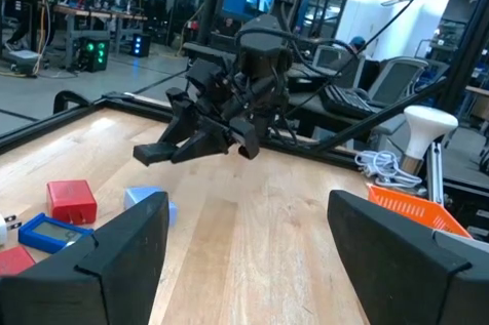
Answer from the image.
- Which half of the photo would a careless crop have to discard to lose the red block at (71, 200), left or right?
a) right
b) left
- b) left
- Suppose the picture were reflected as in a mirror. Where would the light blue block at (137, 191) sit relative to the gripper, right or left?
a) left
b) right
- b) right
